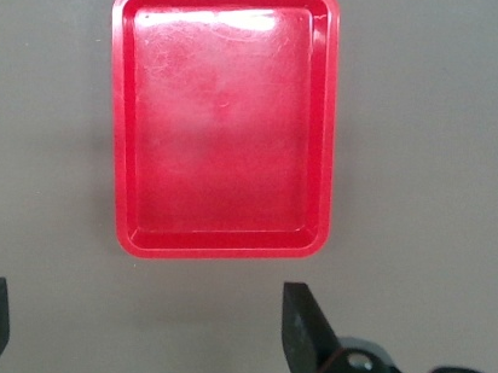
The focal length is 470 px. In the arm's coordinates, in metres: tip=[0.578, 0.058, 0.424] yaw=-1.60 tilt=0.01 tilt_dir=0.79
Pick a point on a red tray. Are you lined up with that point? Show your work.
Red tray: pixel (224, 68)
Where the gripper would land: (171, 132)
Offset right in the image ≈ 0.066 m
Offset up in the image ≈ 0.079 m
Image right, in the arm's axes = (cos(yaw), sin(yaw)) = (cos(-1.60), sin(-1.60)) = (-0.029, -1.000)
Image up, in the arm's axes = (-sin(yaw), cos(yaw)) = (1.000, -0.029)
Move = offset right * image right + offset up * image up = 0.066 * (-0.029, -1.000) + 0.079 * (1.000, -0.029) = (0.077, -0.068) m
Target = tip + move = (0.578, 0.058) + (0.077, -0.068) = (0.655, -0.010) m
Length of the move = sqrt(0.077^2 + (-0.068)^2) = 0.103 m
Lined up (within 0.02 m)? 0.103 >= 0.02, so no
